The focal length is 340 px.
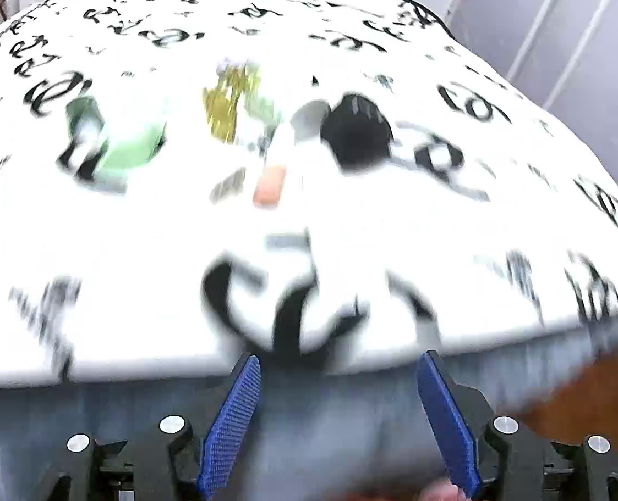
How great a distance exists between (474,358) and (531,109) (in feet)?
1.570

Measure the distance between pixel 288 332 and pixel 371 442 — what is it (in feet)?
0.229

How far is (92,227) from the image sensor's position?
0.175m

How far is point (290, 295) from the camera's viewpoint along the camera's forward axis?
0.172 metres

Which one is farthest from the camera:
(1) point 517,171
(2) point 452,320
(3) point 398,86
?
(3) point 398,86

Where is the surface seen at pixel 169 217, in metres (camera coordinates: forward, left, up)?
(0.190, 0.083, 0.021)

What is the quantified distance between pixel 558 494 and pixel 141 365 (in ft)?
0.530

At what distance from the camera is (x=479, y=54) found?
72.15 inches

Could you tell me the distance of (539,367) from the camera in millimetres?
179

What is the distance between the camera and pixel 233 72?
26.0cm

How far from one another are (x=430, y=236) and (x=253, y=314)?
0.402 feet

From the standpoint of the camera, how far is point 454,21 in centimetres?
196.0

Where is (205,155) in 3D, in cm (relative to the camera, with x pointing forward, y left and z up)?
(23.2, 7.6, 6.9)

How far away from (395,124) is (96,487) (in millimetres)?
325

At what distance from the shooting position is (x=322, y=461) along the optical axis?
0.139m

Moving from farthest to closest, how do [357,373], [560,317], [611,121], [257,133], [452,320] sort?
1. [611,121]
2. [257,133]
3. [560,317]
4. [452,320]
5. [357,373]

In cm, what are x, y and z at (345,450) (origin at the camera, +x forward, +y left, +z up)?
(14.3, -1.6, -9.7)

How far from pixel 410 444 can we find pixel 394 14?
0.861 meters

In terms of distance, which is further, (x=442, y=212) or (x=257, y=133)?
(x=257, y=133)

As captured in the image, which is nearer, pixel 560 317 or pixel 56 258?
pixel 56 258

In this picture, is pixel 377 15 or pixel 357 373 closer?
pixel 357 373

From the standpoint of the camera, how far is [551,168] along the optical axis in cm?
32.1

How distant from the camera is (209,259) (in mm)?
176
